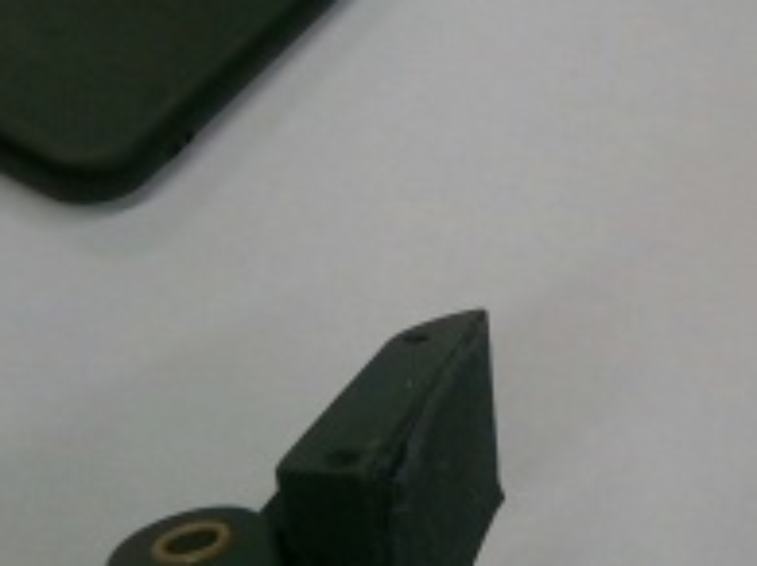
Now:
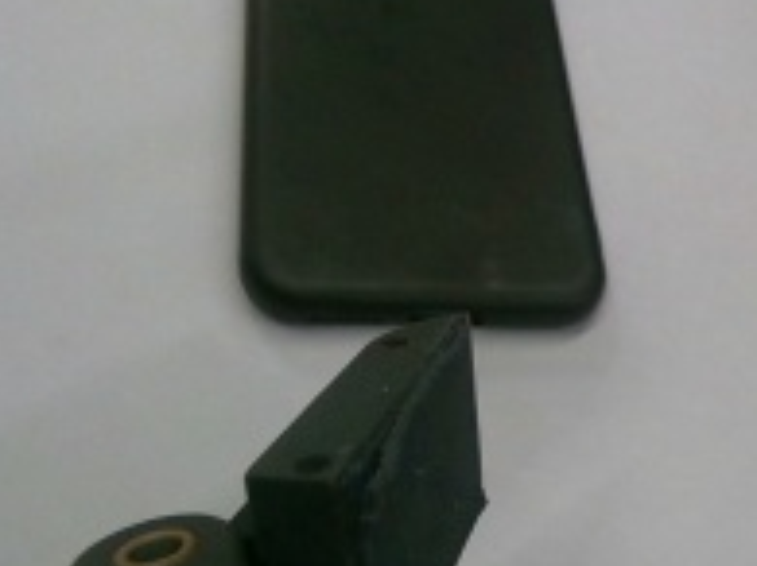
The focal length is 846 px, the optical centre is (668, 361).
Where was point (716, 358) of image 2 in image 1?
[601, 274]
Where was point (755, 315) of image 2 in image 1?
[641, 233]
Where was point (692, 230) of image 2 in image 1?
[576, 150]
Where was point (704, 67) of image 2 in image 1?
out of view
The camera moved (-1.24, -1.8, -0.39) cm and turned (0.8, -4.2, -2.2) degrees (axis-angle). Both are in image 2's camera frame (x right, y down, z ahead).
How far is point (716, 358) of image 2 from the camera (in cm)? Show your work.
Match in image 1: (601, 274)
Lens distortion: small
With the camera's turn undone = (601, 274) rotated by (-0.8, 4.2, 2.2) degrees = (666, 285)
Disparity in y = 285 - 358 = -73 px
Pixels from centre = 285 - 361 = -76 px
Depth = (focal length · move down - pixels from centre · move ahead) / disparity = (846 · (-1.8) - (-76) · (-0.39)) / (-73) = (-1522.8 - 29.64) / (-73) = -1552.44 / (-73) = 21.3 cm
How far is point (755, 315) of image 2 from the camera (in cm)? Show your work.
Match in image 1: (641, 233)
Lens distortion: small
With the camera's turn undone = (641, 233) rotated by (-0.8, 4.2, 2.2) degrees = (708, 245)
Disparity in y = 245 - 315 = -70 px
Pixels from centre = 245 - 361 = -116 px
Depth = (focal length · move down - pixels from centre · move ahead) / disparity = (846 · (-1.8) - (-116) · (-0.39)) / (-70) = (-1522.8 - 45.24) / (-70) = -1568.04 / (-70) = 22.4 cm
